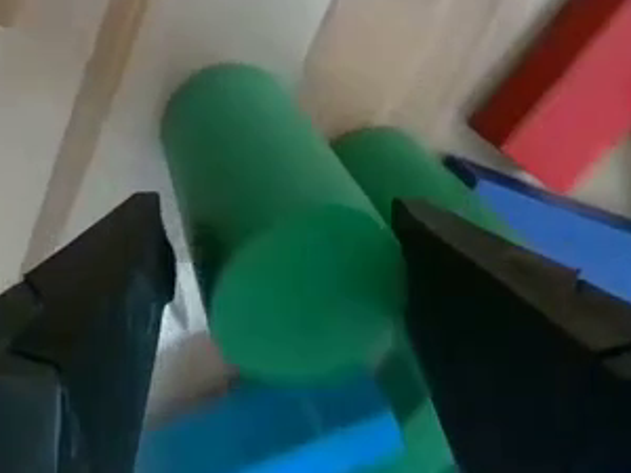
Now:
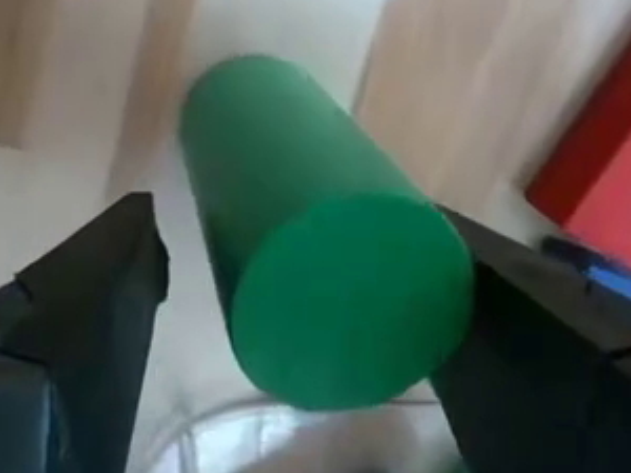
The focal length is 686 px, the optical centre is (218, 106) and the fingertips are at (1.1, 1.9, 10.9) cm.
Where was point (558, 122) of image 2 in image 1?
[506, 57]
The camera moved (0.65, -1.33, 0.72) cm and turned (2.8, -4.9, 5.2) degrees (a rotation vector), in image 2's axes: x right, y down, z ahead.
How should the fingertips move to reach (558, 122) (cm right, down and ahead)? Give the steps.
Same point in image 1: (506, 57)
Lens distortion: small
Without the rotation = (506, 57) rotated by (-2.8, 4.9, -5.2) degrees = (572, 60)
Parallax in y = 60 - 122 = -62 px
Pixels from centre = 60 - 106 = -46 px
Depth = (focal length * move down - pixels from centre * move ahead) / parallax = (686 * (-1.33) - (-46) * 0.72) / (-62) = (-912.38 - (-33.12)) / (-62) = -879.26 / (-62) = 14.2 cm
Right of the camera = (x - centre x) * depth / focal length = (558 - 218) * 14.2 / 686 = 7.0 cm
Down from the camera = (y - centre y) * depth / focal length = (122 - 106) * 14.2 / 686 = 0.3 cm
From the fingertips = (right, down, depth) - fingertips = (7.0, 0.3, 14.2) - (1.1, 1.9, 10.9) = (5.9, -1.6, 3.3) cm
Between the fingers? no
